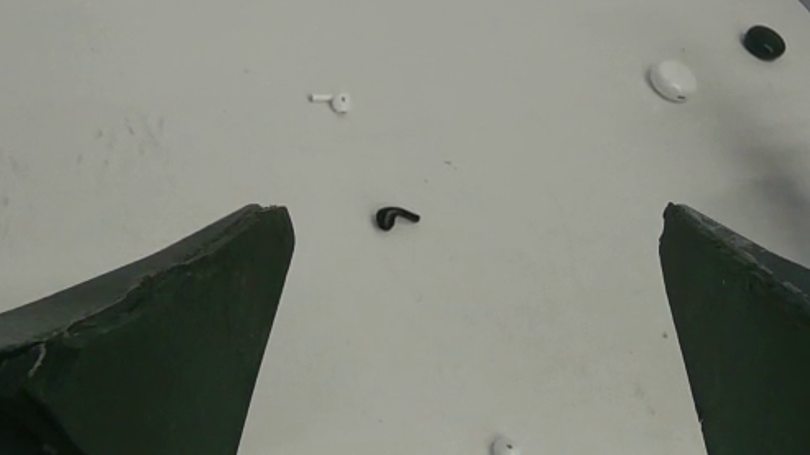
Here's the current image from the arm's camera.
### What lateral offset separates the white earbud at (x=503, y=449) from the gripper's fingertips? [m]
0.020 m to the right, approximately.

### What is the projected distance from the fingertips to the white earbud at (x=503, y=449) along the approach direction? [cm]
Still 2.1 cm.

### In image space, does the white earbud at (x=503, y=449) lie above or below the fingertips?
In the image, the white earbud at (x=503, y=449) is below the fingertips.

